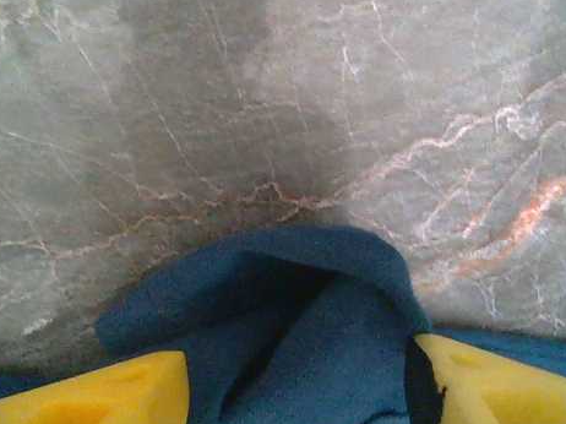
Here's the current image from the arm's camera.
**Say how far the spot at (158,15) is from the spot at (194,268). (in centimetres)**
5.7 centimetres

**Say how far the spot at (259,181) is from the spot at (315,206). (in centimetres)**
1.6 centimetres

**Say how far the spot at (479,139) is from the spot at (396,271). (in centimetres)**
3.9 centimetres

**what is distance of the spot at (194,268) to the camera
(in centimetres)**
11.5 centimetres

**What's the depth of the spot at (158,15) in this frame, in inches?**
3.8 inches

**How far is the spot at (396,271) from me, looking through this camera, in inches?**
4.9 inches

